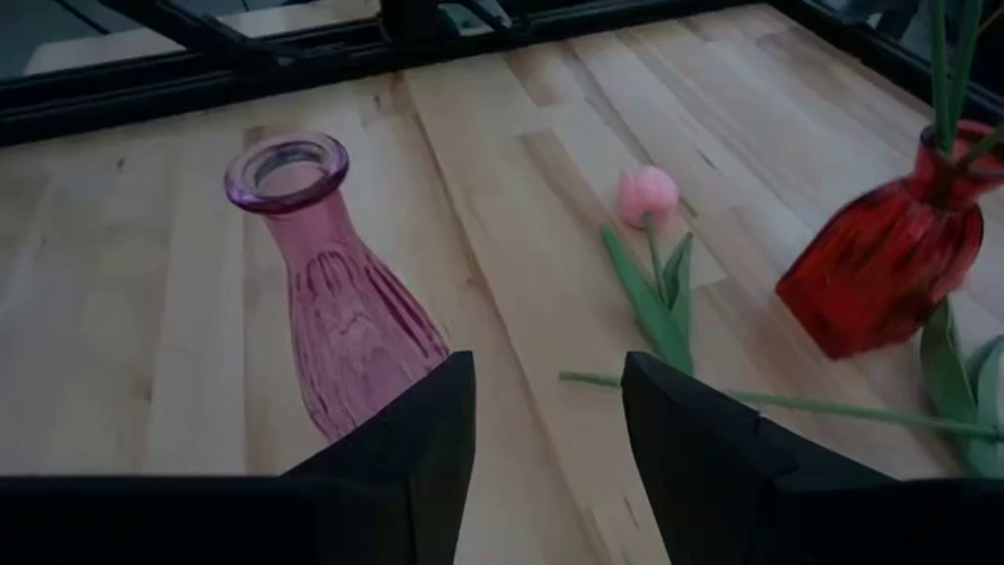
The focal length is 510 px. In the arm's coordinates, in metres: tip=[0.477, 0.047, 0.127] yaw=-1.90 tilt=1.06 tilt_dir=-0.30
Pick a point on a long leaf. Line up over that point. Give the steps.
Long leaf: at (946, 383)
Where the gripper would land: (552, 535)
Error right in the image ≈ 0.189 m
Error up in the image ≈ 0.060 m
Image right, in the arm's axes = (cos(yaw), sin(yaw)) = (cos(-1.90), sin(-1.90)) = (-0.323, -0.946)
Image up, in the arm's axes = (-sin(yaw), cos(yaw)) = (0.946, -0.323)
Move = error right × image right + error up × image up = 0.189 × (-0.323, -0.946) + 0.060 × (0.946, -0.323) = (-0.004, -0.198) m
Target = tip + move = (0.477, 0.047) + (-0.004, -0.198) = (0.473, -0.151) m
Length of the move = √((-0.004)² + (-0.198)²) = 0.198 m
Already lined up (within 0.02 m)? 0.198 ≥ 0.02, so no
